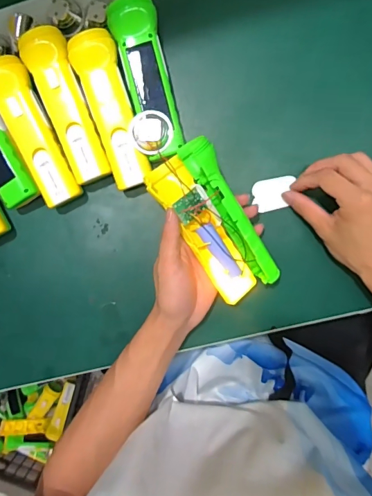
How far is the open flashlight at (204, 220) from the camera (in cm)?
40.3
